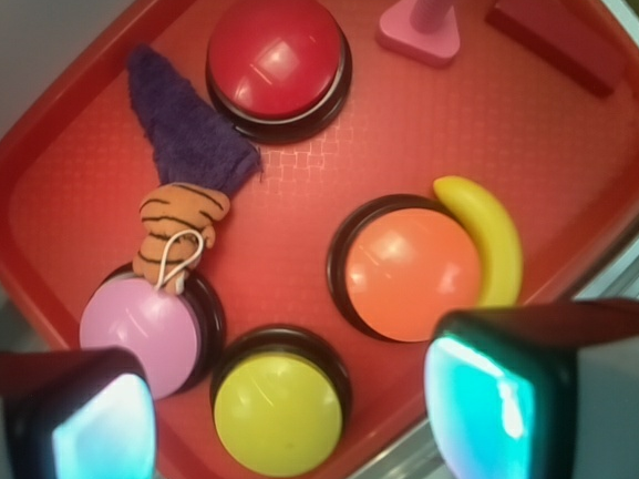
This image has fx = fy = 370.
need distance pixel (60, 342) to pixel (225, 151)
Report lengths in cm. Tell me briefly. About 15.9 cm apart.
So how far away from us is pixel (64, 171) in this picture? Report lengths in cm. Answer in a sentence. That's 22.4 cm.
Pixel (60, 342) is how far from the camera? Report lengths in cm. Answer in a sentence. I'd estimate 21.2 cm.
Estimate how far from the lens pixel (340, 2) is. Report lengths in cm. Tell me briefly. Maybe 22.4 cm.
